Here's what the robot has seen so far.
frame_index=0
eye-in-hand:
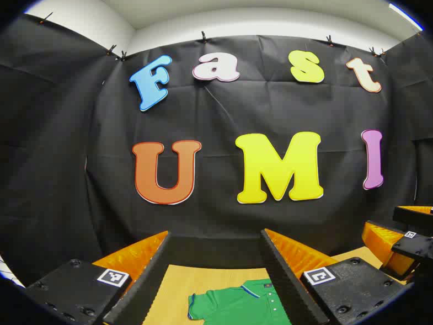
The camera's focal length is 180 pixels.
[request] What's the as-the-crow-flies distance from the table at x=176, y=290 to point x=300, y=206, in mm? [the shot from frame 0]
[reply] 354 mm.
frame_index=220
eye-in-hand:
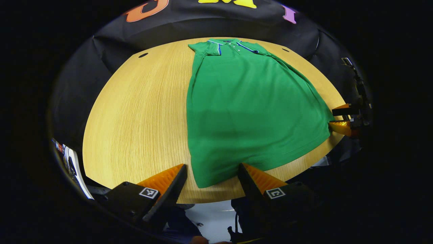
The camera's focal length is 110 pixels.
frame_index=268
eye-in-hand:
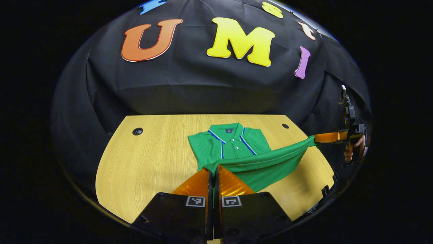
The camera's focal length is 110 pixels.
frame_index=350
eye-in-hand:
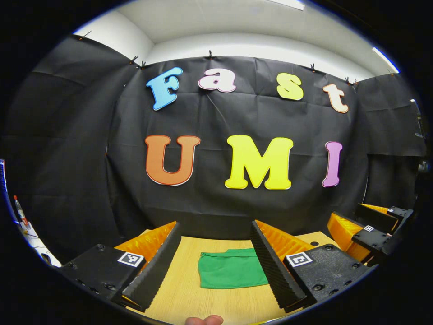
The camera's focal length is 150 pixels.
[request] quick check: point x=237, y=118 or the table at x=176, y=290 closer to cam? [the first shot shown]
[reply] The table at x=176, y=290.
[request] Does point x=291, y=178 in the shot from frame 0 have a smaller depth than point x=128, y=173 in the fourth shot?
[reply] Yes.
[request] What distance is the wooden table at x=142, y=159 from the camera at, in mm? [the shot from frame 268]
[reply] 291 mm.
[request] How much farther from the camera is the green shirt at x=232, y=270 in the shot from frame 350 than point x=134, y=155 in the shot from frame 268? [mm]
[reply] 127 mm.
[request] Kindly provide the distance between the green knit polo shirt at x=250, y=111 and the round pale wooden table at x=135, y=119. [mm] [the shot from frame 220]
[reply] 216 mm.
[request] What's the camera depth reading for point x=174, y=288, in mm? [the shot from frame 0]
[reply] 263 mm.
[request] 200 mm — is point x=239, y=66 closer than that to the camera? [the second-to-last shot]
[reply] No.
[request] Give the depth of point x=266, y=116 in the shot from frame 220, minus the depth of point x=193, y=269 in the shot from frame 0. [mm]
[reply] -181 mm.
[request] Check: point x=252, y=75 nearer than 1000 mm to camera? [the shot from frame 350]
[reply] Yes.
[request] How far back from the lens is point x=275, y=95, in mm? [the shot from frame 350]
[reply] 712 mm.
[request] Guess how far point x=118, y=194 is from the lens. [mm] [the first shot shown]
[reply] 448 mm.
